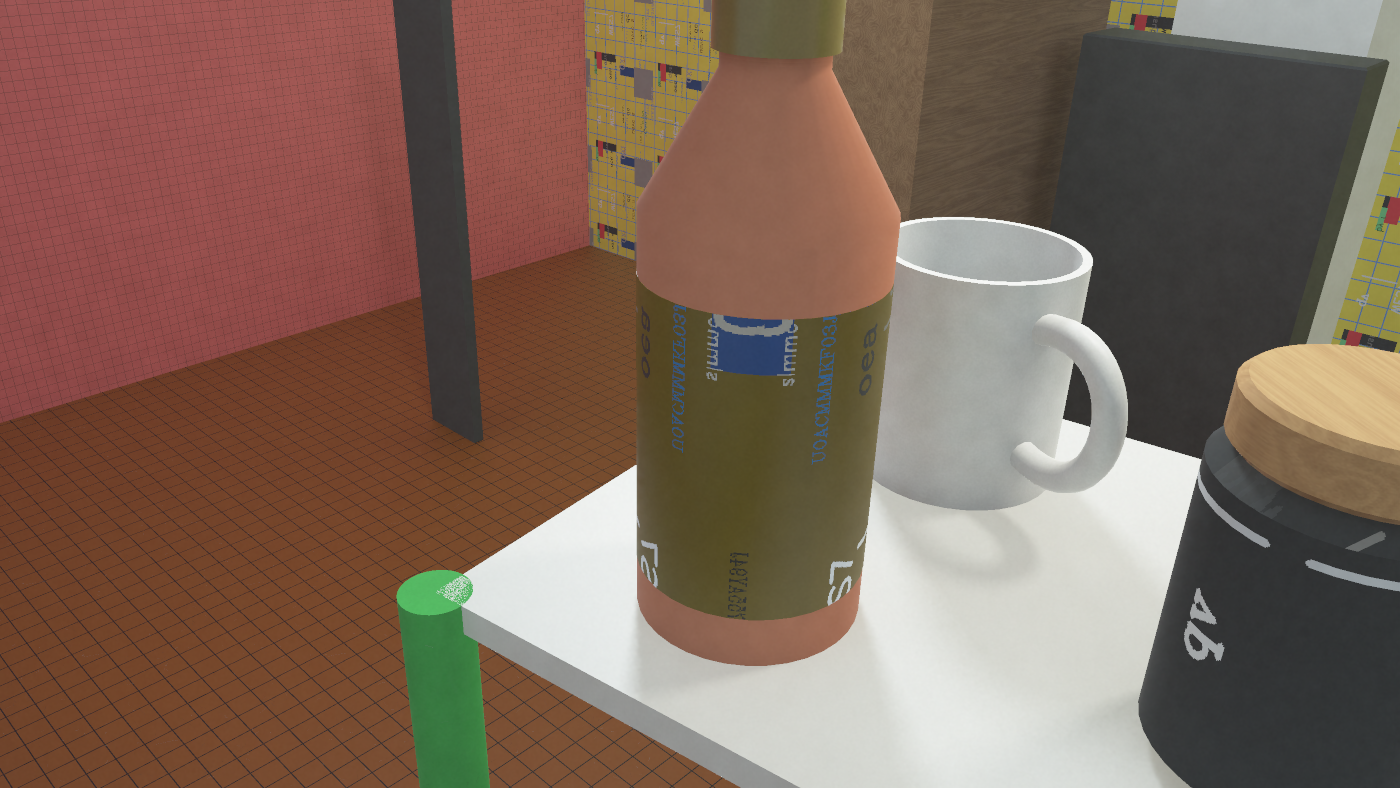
Quick one: depth of point 688,661?
Answer: 0.287 m
Guess how far point 557,45 is from the lens.
Answer: 4.250 m
What's the camera's distance to point 777,394?
Answer: 0.251 m
Estimate, in the real 3D scene, the distance from point 777,394 to the mug @ 991,367.
Answer: 0.111 m
